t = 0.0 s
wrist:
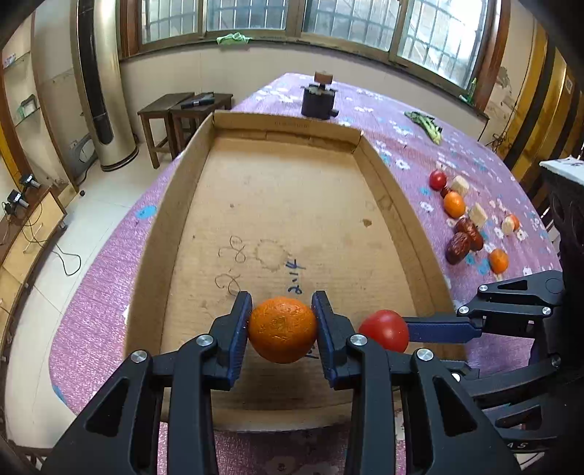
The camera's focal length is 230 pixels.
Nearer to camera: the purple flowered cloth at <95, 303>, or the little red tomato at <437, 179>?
The purple flowered cloth
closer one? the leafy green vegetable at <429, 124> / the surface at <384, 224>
The surface at <384, 224>
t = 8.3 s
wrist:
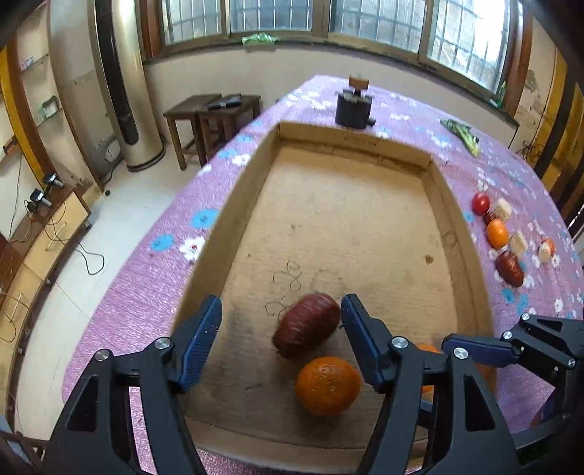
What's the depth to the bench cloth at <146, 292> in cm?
14.5 centimeters
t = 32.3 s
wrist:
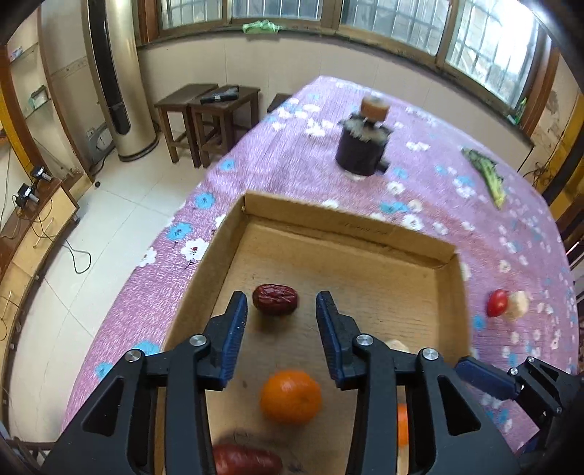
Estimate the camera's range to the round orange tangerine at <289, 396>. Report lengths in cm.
10.0 centimeters
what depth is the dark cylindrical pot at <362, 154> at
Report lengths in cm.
23.4 centimeters
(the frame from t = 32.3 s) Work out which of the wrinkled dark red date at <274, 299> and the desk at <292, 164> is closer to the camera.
The wrinkled dark red date
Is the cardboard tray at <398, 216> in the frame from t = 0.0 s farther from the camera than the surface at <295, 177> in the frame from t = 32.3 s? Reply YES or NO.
NO
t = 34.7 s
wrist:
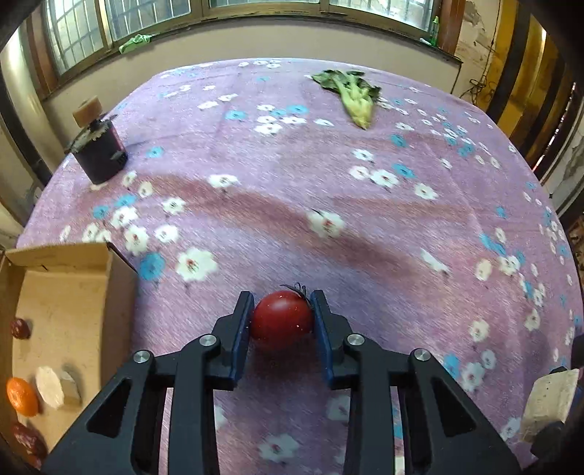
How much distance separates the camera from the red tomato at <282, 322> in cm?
9.9 centimeters
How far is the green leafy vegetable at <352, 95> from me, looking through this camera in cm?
23.9 centimeters
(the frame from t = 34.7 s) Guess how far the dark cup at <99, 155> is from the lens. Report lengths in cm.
16.5 centimeters
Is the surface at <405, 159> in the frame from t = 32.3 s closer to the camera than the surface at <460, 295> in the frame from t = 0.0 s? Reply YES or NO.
NO
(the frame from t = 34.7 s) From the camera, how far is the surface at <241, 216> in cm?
15.8 centimeters
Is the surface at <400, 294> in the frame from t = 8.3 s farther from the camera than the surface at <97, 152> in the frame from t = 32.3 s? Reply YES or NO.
NO
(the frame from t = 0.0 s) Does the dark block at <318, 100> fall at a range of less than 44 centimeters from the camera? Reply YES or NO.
YES
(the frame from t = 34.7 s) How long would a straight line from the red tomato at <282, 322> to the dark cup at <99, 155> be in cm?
23.7 centimeters
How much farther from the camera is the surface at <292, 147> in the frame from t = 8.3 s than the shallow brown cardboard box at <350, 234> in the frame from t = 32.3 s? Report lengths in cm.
8.4 centimeters
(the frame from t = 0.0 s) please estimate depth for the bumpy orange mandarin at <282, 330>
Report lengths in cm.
9.4 centimeters
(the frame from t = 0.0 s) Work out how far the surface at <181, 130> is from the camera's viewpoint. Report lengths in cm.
120.4 centimeters
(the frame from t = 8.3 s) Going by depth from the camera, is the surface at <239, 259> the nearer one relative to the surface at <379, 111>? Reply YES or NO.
YES
